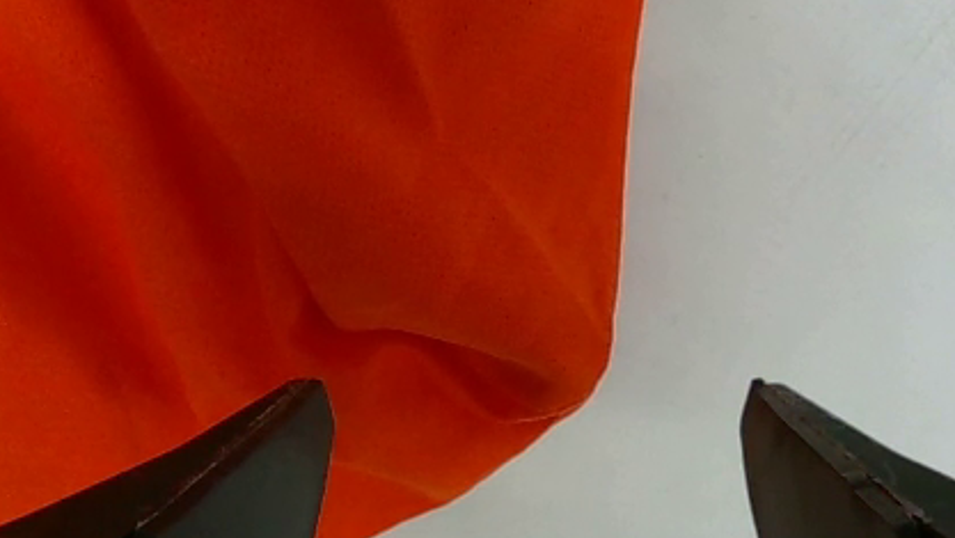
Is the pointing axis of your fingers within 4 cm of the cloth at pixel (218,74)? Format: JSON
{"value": false}

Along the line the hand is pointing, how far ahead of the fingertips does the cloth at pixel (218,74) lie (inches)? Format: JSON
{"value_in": 1.8}

